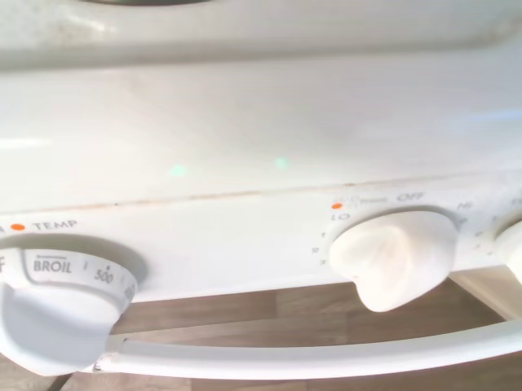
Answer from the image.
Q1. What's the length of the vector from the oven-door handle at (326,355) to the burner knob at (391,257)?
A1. ~12.6 centimetres

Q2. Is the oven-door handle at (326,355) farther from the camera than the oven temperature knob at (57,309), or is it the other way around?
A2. the oven-door handle

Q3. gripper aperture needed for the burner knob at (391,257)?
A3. ~4.9 centimetres

